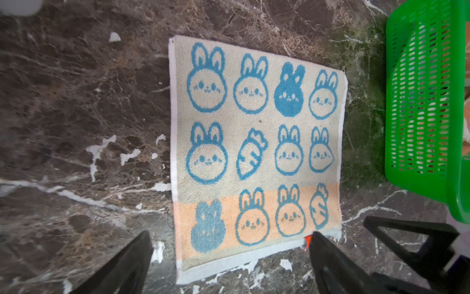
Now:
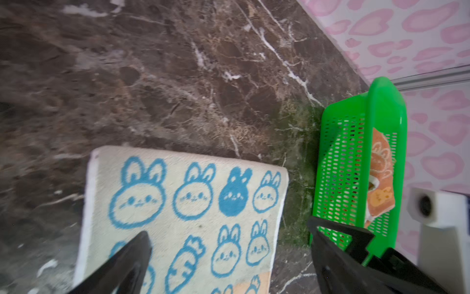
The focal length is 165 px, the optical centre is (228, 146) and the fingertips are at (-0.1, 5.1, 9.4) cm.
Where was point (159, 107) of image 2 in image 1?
[219, 17]
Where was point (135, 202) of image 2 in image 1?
[204, 87]
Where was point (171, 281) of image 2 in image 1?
[242, 167]
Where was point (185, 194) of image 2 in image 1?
[242, 88]
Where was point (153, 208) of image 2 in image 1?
[218, 97]
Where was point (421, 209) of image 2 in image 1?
out of view
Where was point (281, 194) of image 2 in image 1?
[340, 97]
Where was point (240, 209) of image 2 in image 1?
[297, 111]
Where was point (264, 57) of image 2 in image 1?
out of view
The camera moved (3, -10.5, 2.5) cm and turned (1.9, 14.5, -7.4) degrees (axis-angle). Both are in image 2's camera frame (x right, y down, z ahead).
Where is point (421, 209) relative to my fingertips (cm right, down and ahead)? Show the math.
In image 1: out of view, so can't triangulate
Estimated depth ~ 16.8 cm
Right of the camera ~ 19.7 cm
Down from the camera ~ 6.0 cm
From the fingertips = (right, down, depth) - fingertips = (19.7, 6.0, 16.8) - (-0.1, 5.1, 9.4) = (19.8, 0.9, 7.4) cm
Between the fingers? no
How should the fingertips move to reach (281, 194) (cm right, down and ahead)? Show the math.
In image 1: (340, 97)
Lens distortion: small, but non-square pixels can throw off triangulation
Estimated depth ~ 27.9 cm
Right of the camera ~ 8.9 cm
Down from the camera ~ 7.5 cm
From the fingertips = (right, down, depth) - fingertips = (8.9, 7.5, 27.9) - (-0.1, 5.1, 9.4) = (9.0, 2.4, 18.5) cm
Between the fingers? no
